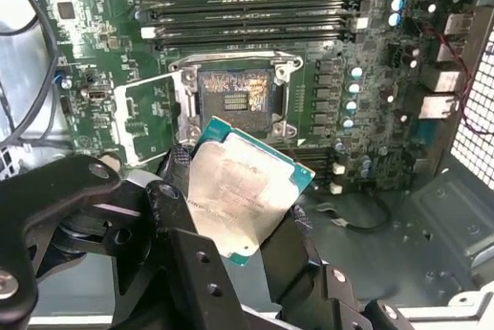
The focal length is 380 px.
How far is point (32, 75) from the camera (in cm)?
31.0
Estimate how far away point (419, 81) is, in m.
0.29
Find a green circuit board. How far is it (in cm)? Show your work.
Pixel: (312, 72)
Edge pixels: (60, 90), (420, 90)
Size in pixels = 420 − 60 = 360 px
Actual size ≈ 28.2 cm
Distance from the camera = focal length × actual size ÷ size in pixels = 380 × 28.2 ÷ 360 = 29.8 cm
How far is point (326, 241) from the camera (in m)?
0.31
